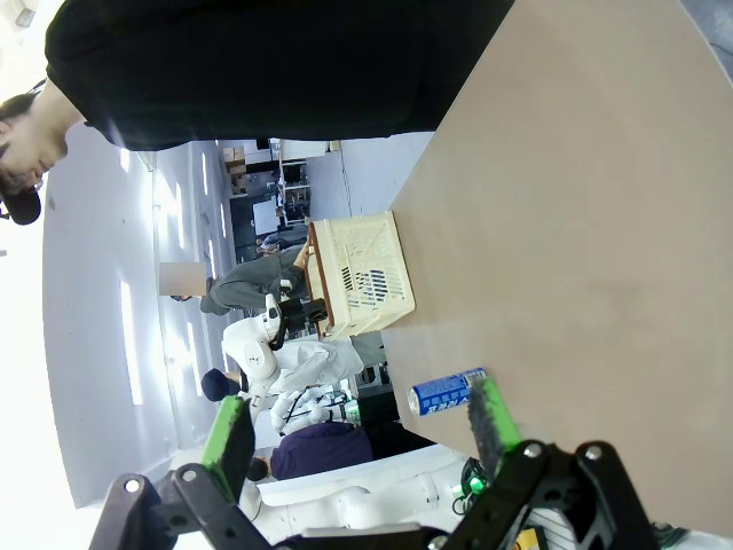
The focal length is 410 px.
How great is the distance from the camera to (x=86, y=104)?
0.500 meters

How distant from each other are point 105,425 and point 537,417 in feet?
9.518

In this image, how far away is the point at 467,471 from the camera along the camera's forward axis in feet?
3.312

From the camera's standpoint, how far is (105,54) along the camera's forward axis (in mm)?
433

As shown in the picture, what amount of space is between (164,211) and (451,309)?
4.721 metres

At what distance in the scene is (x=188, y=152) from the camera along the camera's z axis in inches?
193.43

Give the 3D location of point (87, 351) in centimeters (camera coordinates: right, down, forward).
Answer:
(-192.6, 47.3, 236.5)

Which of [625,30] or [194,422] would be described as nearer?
[625,30]

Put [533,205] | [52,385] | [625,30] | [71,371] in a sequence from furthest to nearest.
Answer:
[71,371], [52,385], [533,205], [625,30]

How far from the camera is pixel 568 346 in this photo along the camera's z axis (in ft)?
1.431

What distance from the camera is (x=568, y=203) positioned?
0.397 m

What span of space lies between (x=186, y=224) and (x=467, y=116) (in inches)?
190.86

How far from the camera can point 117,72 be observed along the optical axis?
1.515 ft

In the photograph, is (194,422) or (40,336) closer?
(40,336)

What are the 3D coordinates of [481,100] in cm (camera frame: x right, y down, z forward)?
(16.1, -25.4, 51.9)

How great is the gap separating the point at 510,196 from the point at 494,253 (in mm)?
99

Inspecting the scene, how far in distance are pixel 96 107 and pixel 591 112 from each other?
677 millimetres

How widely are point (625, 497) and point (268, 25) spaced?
611mm

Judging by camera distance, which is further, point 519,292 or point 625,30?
point 519,292

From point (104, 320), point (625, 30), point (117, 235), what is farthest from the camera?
point (117, 235)

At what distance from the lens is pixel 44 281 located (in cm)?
193.8

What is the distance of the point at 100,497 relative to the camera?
6.451 ft

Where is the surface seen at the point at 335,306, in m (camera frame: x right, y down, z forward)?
(-0.067, 0.051, 0.890)
